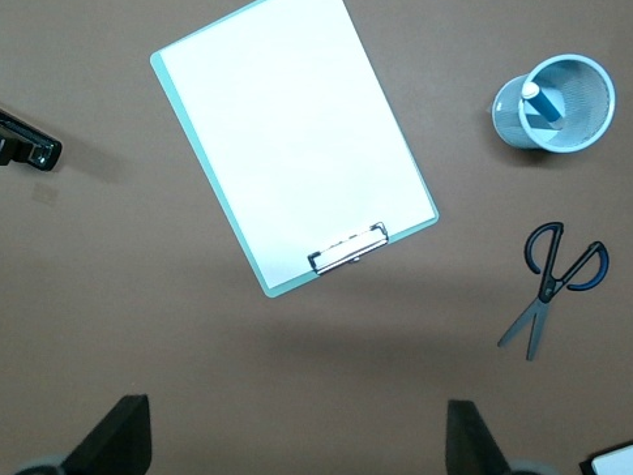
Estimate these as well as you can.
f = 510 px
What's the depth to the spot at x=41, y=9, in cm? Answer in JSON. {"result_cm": 57.4}
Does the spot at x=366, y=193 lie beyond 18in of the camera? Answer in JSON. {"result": true}
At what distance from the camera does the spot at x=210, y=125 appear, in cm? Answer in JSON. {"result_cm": 57.6}
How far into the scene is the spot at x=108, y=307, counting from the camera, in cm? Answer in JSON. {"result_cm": 61.4}
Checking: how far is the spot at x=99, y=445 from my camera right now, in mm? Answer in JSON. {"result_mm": 123}
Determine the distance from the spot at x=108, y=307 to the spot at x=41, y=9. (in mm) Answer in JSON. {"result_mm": 350}
